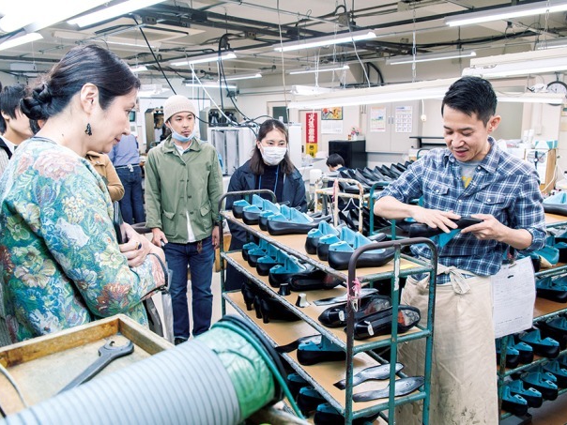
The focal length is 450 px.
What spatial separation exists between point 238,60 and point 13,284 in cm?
1149

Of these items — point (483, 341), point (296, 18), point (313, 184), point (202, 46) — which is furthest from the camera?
point (202, 46)

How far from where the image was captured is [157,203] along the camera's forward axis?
3.28m

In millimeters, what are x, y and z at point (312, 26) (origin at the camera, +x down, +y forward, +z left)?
(-3546, 8669, -546)

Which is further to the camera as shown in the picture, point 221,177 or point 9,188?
point 221,177

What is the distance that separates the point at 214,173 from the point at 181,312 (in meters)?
1.06

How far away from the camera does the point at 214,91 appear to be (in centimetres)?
1516

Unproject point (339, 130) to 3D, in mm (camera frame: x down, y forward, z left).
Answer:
(-2120, 11802, -1449)

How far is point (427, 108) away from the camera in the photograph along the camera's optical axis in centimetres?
1000

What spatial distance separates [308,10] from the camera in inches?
285

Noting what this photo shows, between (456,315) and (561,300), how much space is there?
1.32 metres

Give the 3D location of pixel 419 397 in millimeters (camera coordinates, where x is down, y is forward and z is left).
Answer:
(752, 1851, -551)

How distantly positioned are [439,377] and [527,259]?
0.71 meters

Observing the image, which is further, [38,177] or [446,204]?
[446,204]

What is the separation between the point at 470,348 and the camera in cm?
191

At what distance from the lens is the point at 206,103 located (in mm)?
10837

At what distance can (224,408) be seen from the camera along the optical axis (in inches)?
23.4

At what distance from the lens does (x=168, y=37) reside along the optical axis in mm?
5617

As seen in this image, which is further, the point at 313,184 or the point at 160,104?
the point at 160,104

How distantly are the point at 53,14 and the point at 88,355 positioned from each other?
268 cm

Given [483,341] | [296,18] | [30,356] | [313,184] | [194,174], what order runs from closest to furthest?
[30,356], [483,341], [194,174], [313,184], [296,18]

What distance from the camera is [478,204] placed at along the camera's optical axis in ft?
6.27

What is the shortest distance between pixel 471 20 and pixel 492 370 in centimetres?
344
